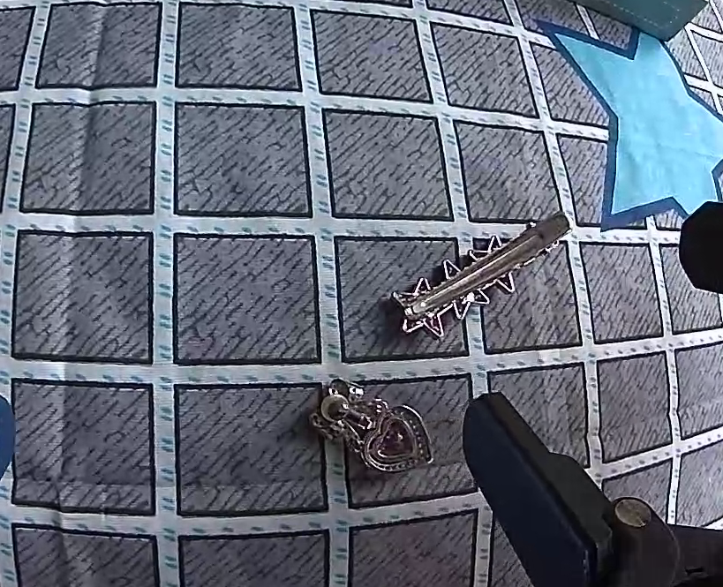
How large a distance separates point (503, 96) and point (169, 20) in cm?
11.4

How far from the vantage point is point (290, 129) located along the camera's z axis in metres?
0.150

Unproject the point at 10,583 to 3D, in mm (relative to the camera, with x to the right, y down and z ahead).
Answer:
(-84, 78, 104)

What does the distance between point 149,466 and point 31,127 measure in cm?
9.9

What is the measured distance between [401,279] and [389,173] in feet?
0.103

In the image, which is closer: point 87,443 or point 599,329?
point 87,443

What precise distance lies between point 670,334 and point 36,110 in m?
0.225

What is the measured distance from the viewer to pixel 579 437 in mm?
160

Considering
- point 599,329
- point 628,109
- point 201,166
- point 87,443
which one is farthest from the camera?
point 628,109

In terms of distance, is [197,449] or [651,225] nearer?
[197,449]

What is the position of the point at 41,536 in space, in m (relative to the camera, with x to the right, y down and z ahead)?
(-0.075, 0.064, 0.109)

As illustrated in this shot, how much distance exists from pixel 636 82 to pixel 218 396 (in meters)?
0.206

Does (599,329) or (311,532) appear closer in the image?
(311,532)

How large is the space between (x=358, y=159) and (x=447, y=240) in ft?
0.114

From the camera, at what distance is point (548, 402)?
15.8 centimetres

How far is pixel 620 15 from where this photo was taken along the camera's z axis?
205 mm

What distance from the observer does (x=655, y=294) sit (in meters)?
0.181

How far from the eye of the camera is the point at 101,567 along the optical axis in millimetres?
113

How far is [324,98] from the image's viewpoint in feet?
0.507

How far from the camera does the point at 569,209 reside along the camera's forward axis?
0.572ft

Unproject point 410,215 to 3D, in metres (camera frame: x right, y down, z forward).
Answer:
(0.014, -0.022, 0.156)

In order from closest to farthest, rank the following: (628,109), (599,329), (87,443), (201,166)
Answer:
(87,443) < (201,166) < (599,329) < (628,109)

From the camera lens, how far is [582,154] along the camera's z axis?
18.3 centimetres
